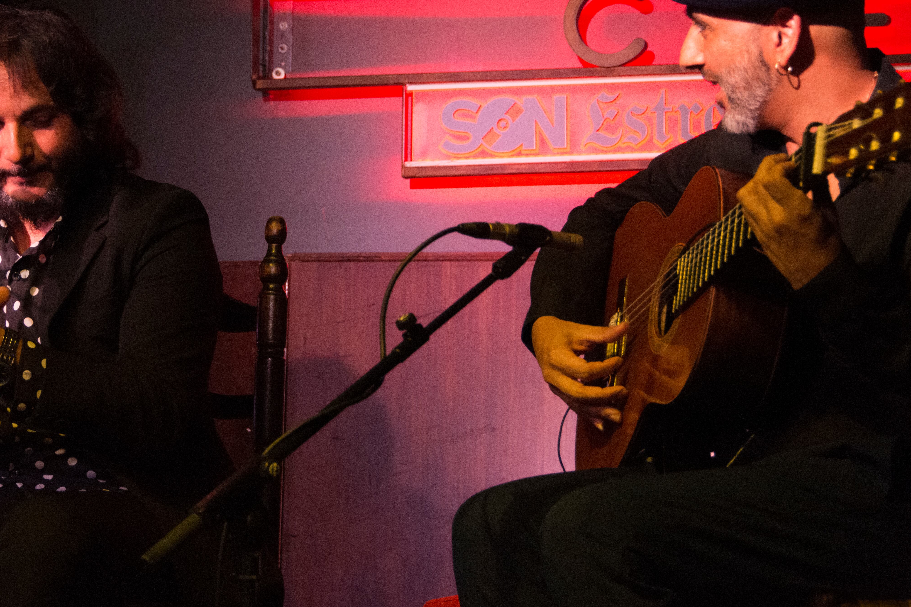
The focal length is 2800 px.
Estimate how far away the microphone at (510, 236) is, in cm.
324.2
